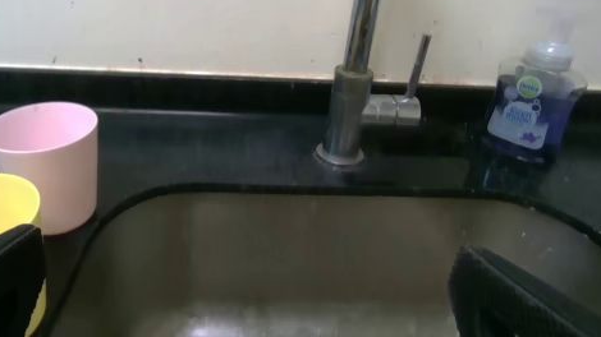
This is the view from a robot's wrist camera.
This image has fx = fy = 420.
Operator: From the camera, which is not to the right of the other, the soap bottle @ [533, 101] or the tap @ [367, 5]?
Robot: the tap
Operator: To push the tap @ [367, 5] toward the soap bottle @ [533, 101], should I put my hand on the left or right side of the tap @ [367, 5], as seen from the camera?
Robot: left
